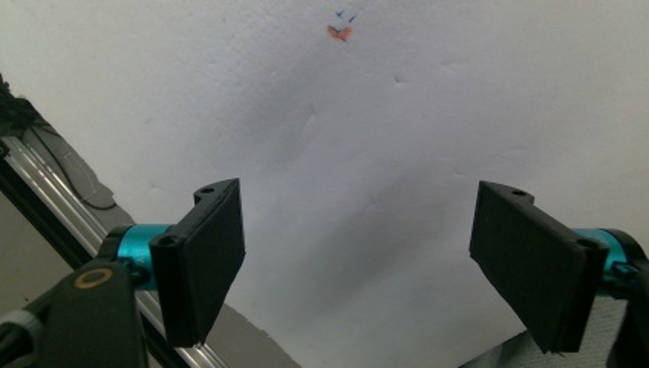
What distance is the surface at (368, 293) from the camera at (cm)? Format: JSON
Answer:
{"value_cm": 16.5}
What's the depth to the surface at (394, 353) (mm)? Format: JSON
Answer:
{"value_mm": 173}
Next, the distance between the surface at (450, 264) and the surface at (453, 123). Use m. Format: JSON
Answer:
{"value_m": 0.065}
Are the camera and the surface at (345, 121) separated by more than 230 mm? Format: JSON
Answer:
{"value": false}
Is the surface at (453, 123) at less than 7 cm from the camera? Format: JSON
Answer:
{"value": false}
